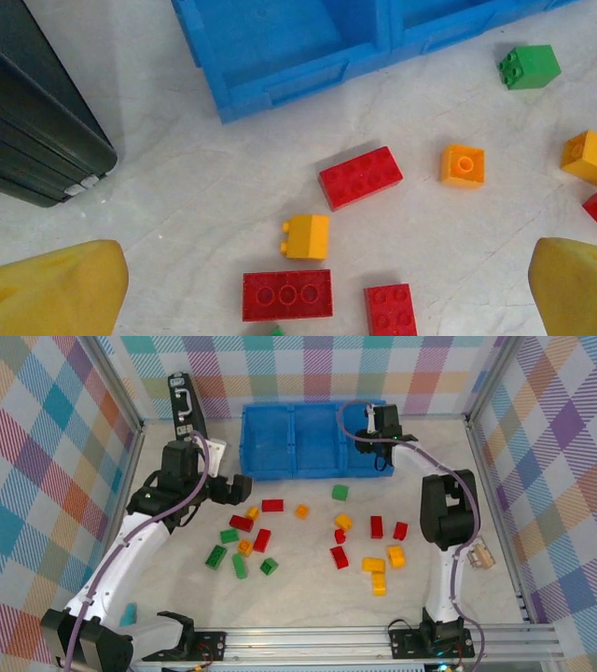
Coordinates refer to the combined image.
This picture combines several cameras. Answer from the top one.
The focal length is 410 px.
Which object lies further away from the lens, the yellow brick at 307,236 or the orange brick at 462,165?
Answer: The orange brick.
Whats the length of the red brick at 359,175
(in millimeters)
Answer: 66 millimetres.
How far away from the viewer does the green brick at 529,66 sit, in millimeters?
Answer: 378 millimetres.
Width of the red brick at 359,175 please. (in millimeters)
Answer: 33 millimetres.
